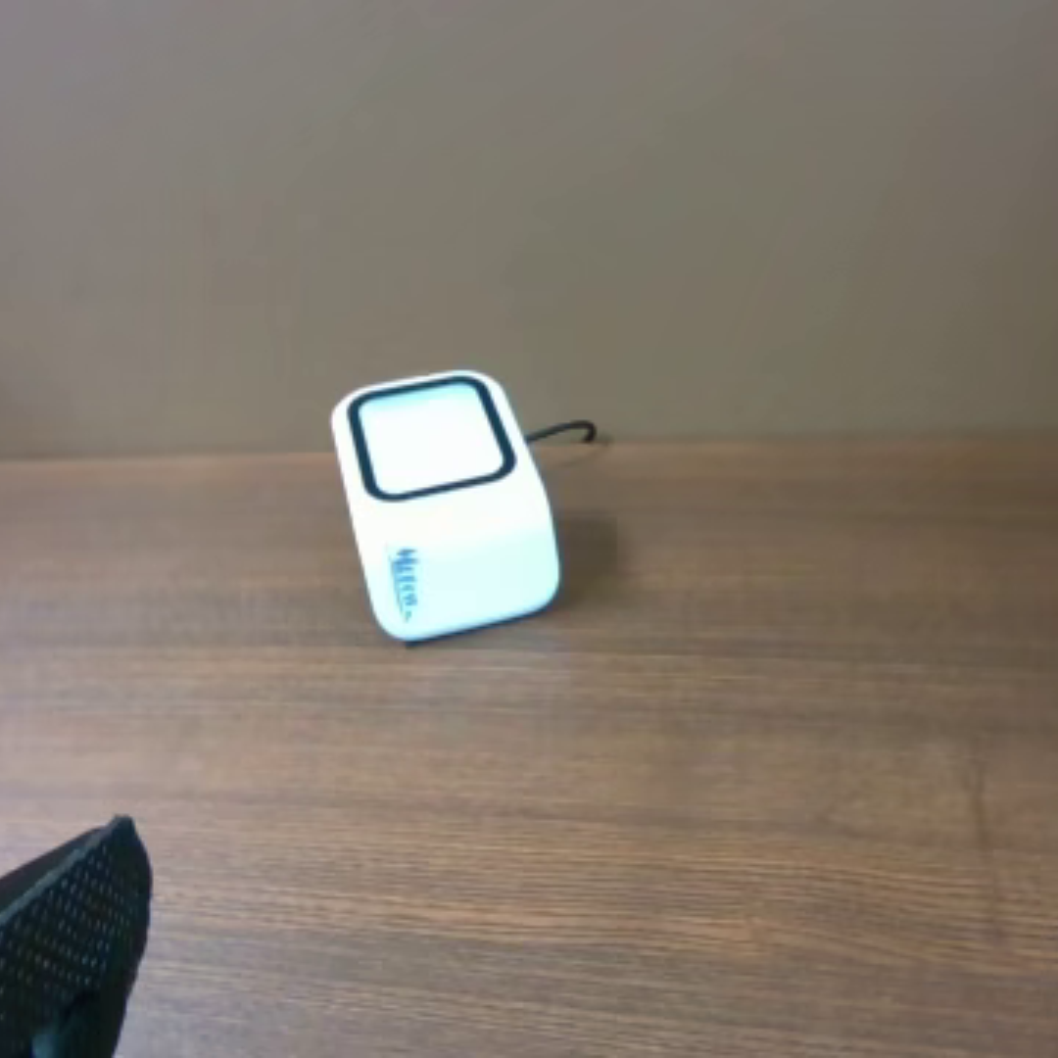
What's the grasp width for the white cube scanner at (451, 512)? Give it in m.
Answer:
0.085 m
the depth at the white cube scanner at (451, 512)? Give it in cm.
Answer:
43.0 cm
